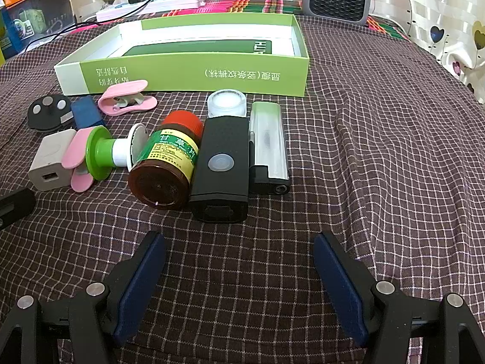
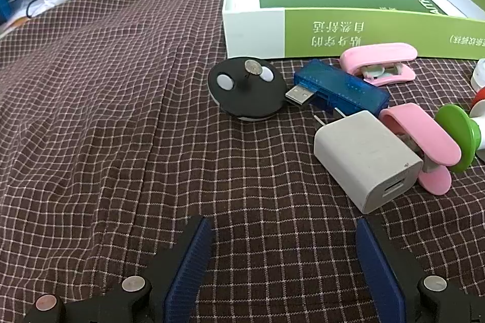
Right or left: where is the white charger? Right
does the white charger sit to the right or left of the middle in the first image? Left
